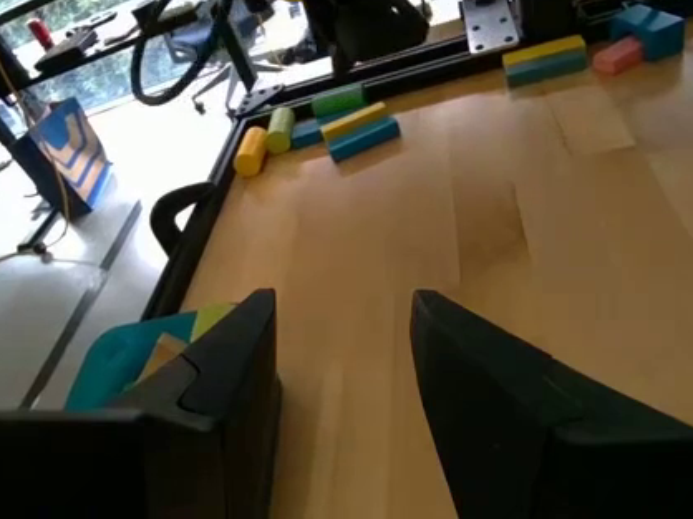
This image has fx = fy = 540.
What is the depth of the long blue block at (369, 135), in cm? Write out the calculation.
Actual size ≈ 7.4 cm
Opposite edges: (330, 153), (397, 124)
Size in pixels = √((397 - 330)² + (153 - 124)²) = 73 px
Distance = focal length · actual size / size in pixels = 540 · 7.4 / 73 = 54.7 cm
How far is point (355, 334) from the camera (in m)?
0.379
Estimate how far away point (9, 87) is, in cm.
212.7
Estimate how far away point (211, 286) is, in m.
0.484
